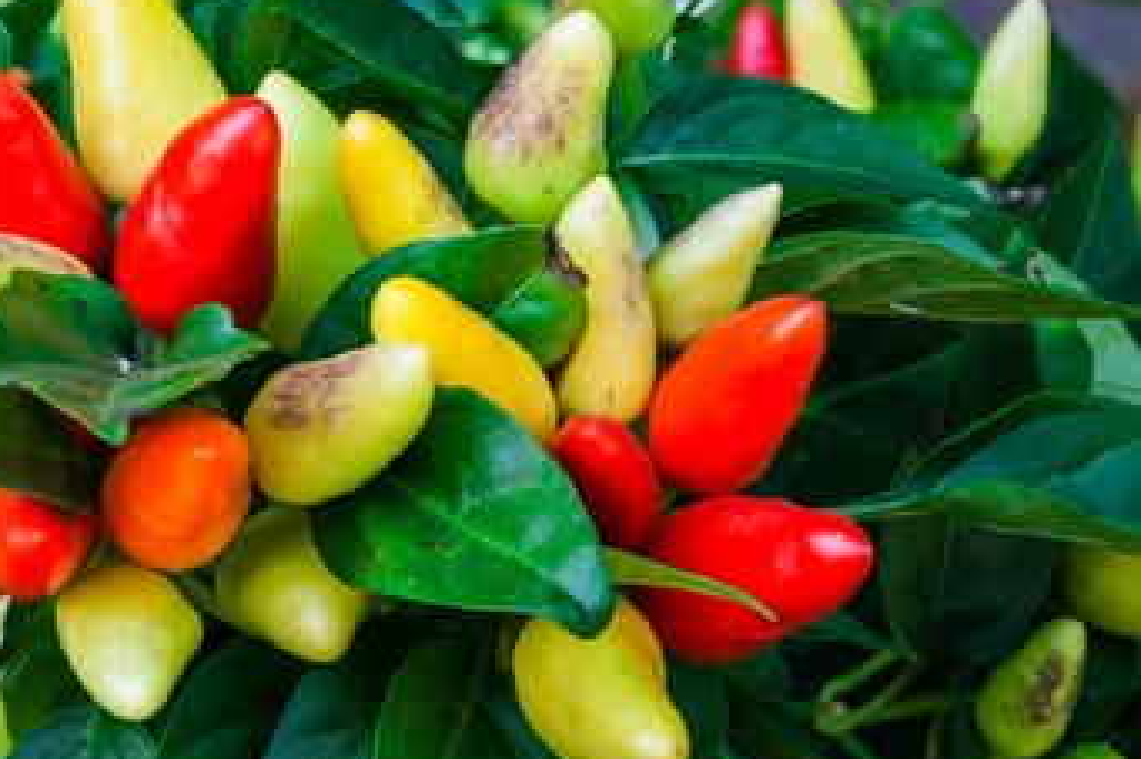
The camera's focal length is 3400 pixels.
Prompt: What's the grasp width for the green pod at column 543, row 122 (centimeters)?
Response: 1.6 centimeters

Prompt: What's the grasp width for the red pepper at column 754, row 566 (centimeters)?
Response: 1.8 centimeters

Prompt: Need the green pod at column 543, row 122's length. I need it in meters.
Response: 0.027 meters

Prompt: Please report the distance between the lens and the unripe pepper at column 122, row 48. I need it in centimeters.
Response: 41.9 centimeters

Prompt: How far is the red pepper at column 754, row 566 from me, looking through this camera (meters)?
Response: 0.388 meters

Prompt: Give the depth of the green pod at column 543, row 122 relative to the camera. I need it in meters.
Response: 0.413 meters

